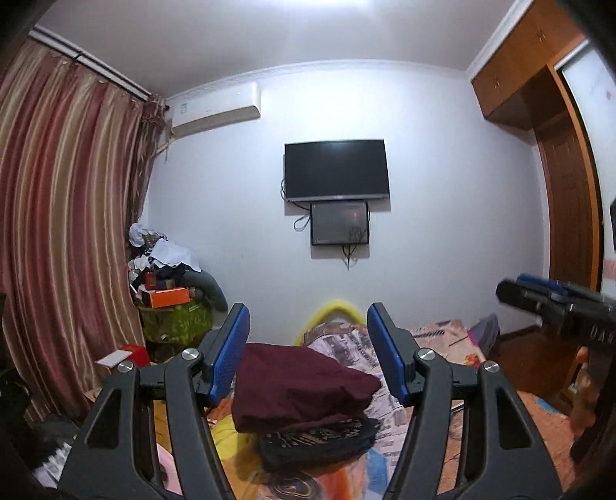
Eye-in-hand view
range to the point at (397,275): 159 centimetres.
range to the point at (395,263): 159 centimetres.
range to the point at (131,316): 129 centimetres.
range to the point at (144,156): 159 centimetres.
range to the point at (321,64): 157 centimetres.
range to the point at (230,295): 173 centimetres.
